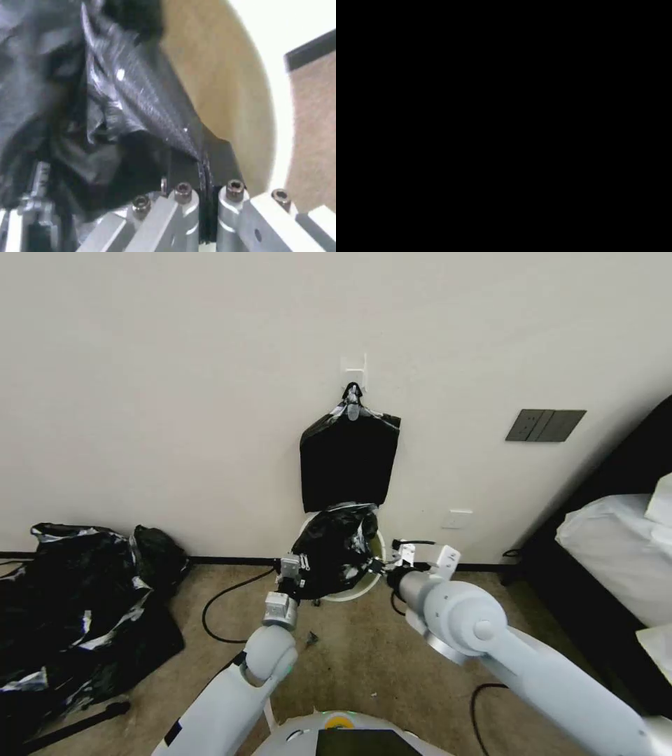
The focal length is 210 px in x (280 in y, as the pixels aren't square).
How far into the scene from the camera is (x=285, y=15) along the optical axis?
0.471 m

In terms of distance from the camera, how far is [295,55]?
55.1cm

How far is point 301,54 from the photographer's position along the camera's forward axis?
0.547 m

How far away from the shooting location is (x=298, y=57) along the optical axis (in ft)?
1.814
